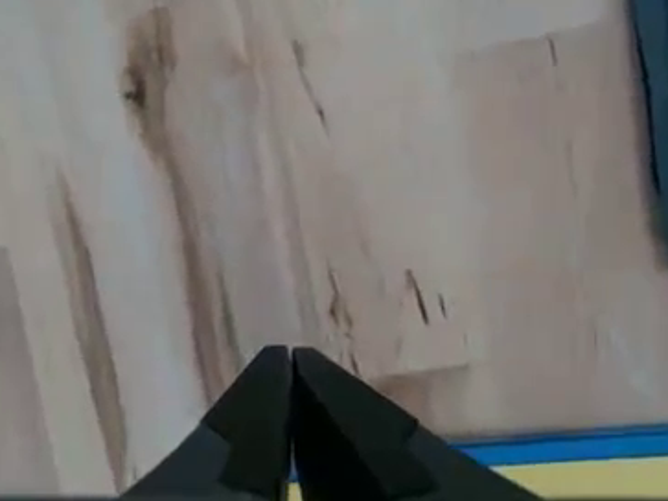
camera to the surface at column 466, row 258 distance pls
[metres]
0.169
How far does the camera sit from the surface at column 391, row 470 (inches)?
2.6
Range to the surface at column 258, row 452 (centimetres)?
6.6
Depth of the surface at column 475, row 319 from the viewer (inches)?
6.7
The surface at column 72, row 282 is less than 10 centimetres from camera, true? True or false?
False
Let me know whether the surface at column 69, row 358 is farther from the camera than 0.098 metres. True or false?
True
